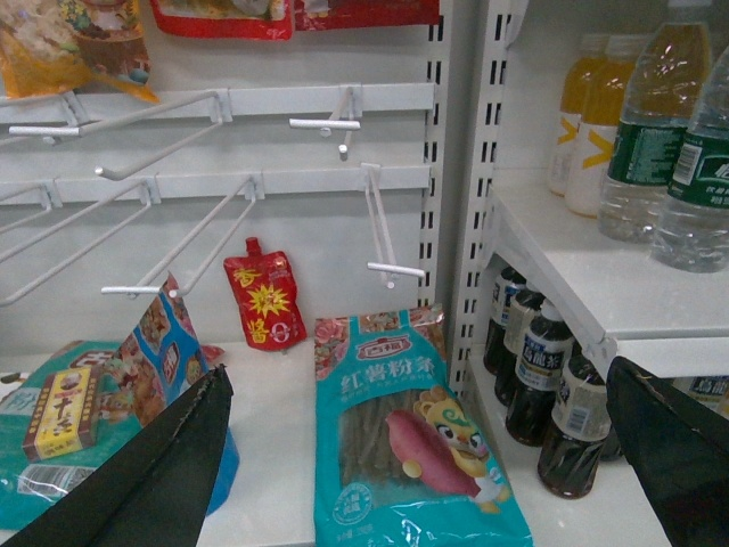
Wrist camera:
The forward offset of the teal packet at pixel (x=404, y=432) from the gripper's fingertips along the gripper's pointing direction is 27.5 cm.
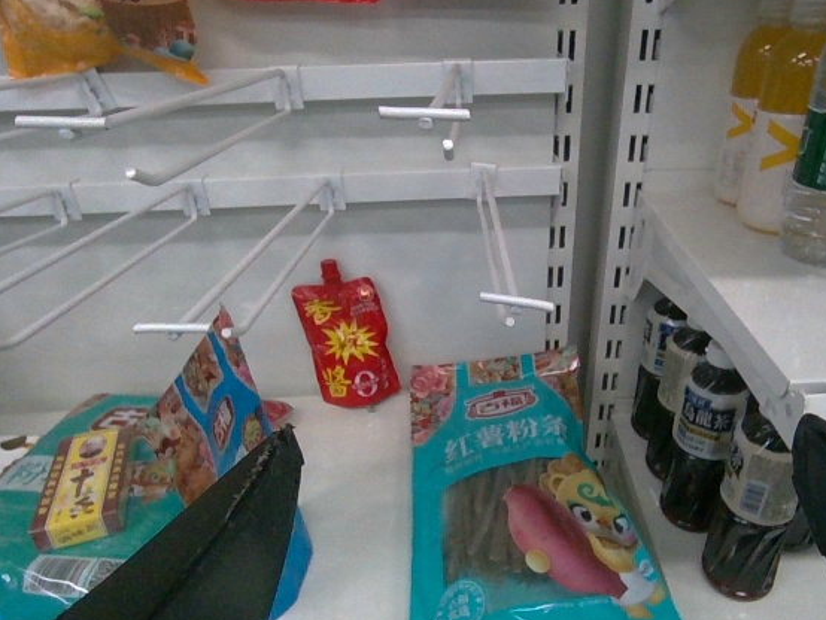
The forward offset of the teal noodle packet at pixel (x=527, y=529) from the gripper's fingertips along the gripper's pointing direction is 25.9 cm.
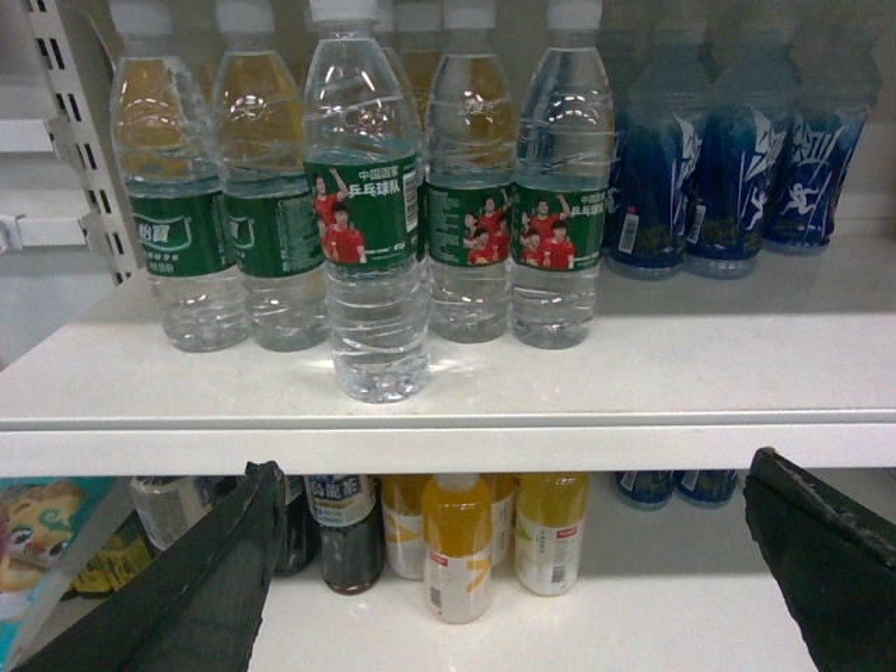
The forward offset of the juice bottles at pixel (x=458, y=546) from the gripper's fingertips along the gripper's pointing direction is 25.8 cm.
